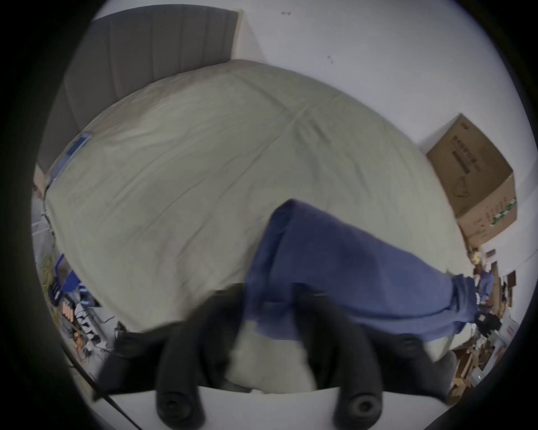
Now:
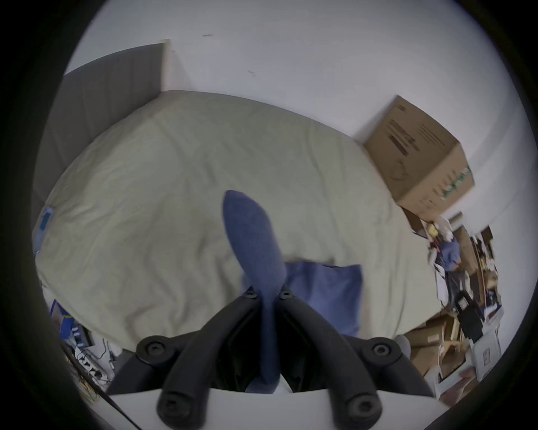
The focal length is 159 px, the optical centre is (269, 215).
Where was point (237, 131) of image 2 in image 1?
[327, 104]
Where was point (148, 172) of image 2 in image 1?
[237, 109]
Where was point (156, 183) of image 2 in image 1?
[250, 120]
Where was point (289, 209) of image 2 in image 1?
[390, 189]
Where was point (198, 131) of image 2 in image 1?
[287, 92]
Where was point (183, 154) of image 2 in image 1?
[277, 105]
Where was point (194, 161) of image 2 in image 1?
[292, 114]
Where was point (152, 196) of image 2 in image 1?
[245, 130]
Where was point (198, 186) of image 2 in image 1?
[303, 136]
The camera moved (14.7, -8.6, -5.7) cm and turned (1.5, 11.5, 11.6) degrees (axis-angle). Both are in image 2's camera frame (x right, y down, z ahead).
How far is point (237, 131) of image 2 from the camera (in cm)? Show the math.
Match in image 1: (327, 104)
Lens distortion: too large to triangulate
Depth by eye ≈ 54.0 cm
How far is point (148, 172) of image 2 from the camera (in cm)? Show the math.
Match in image 1: (237, 109)
Lens distortion: too large to triangulate
Depth by eye ≈ 33.2 cm
